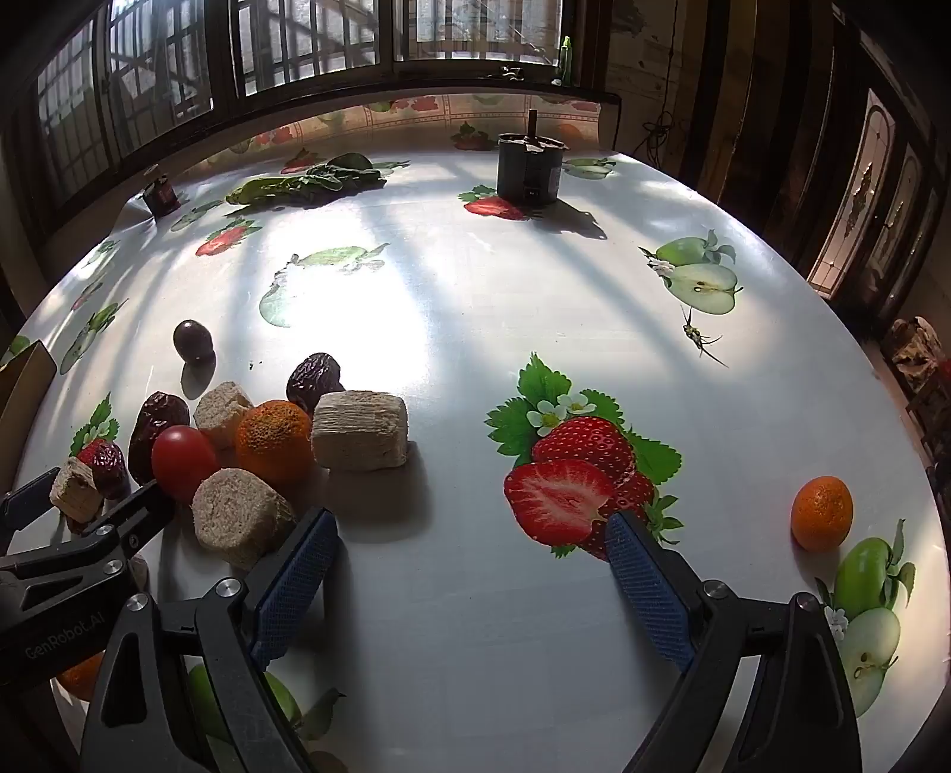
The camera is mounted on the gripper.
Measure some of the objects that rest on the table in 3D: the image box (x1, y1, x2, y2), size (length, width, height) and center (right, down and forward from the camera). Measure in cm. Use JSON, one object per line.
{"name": "beige cylindrical chunk", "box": [311, 391, 408, 471], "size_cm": [3.2, 2.1, 2.6], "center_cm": [-3.9, 1.8, 12.1]}

